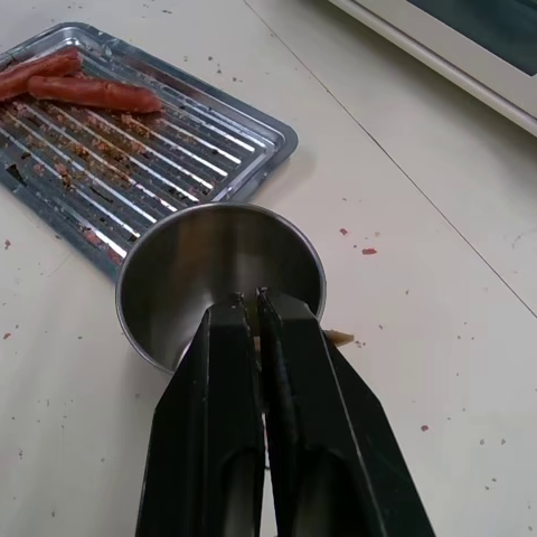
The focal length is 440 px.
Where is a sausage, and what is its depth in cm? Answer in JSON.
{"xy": [7, 84], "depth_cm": 30.0}
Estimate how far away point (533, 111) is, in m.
0.261
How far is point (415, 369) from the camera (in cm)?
21.5
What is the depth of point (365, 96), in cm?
32.4
